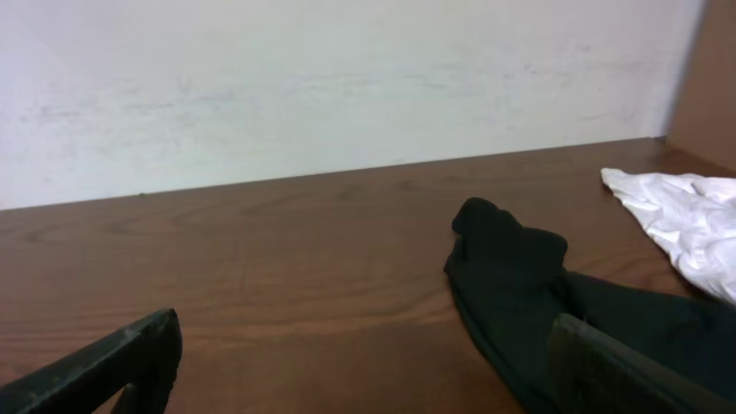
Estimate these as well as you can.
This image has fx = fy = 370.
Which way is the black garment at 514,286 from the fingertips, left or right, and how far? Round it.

Roughly 12 centimeters to the right.

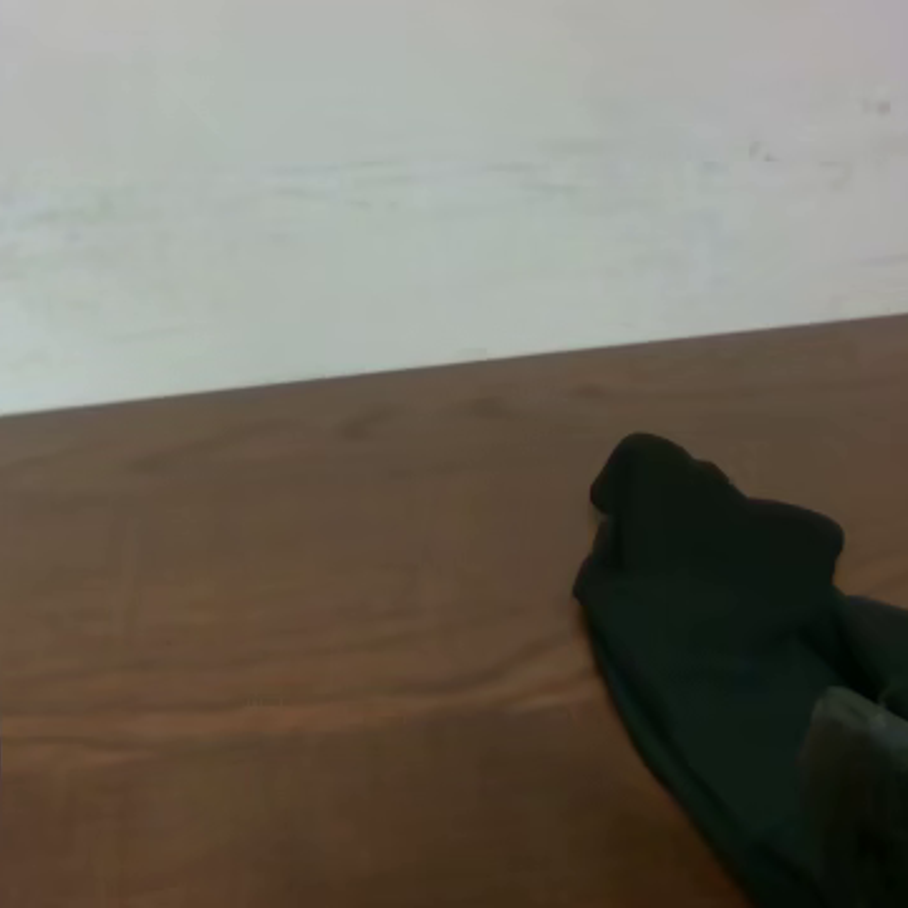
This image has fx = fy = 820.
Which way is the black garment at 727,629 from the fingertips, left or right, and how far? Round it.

Roughly 12 centimeters to the right.

